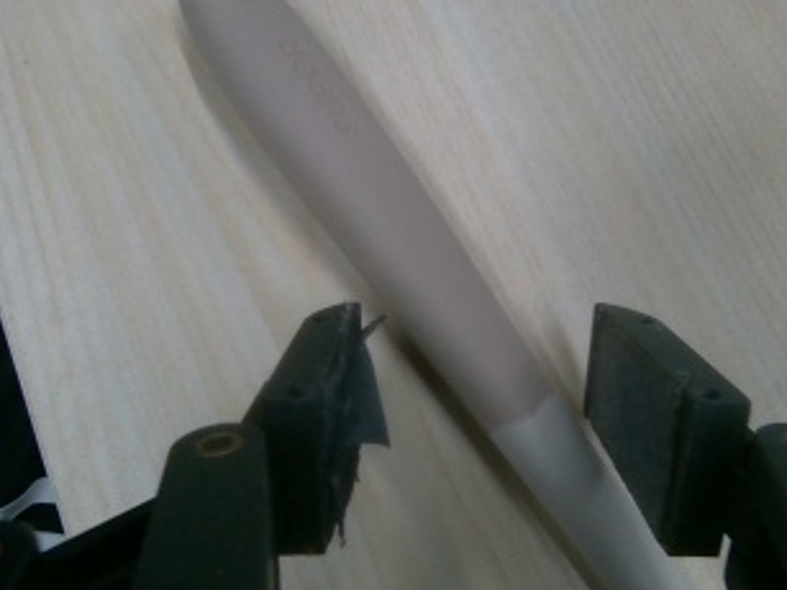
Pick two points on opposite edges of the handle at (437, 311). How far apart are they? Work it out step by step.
True span ≈ 1.8 cm
Edges: (409, 332), (484, 278)
Apparent span = √((484 − 409)² + (332 − 278)²) = 92 px
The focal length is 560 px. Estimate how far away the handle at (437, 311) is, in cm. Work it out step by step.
Depth = focal length × true span ÷ apparent span = 560 × 1.8 ÷ 92 = 11.0 cm
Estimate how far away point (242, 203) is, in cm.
12.0
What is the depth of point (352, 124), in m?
0.113
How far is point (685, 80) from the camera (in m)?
0.127
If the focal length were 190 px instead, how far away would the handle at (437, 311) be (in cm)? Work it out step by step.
Depth = focal length × true span ÷ apparent span = 190 × 1.8 ÷ 92 = 3.7 cm
